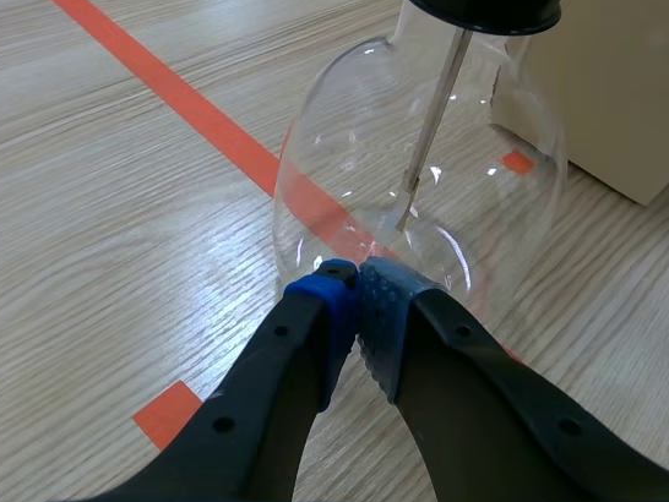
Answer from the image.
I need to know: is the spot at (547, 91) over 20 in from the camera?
no

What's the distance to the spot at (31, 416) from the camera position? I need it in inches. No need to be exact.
about 6 in

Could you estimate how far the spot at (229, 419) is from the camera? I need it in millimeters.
about 68 mm

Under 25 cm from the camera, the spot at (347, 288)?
yes

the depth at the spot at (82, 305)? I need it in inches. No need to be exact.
about 7 in

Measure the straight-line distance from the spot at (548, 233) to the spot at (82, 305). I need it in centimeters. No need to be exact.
about 21 cm

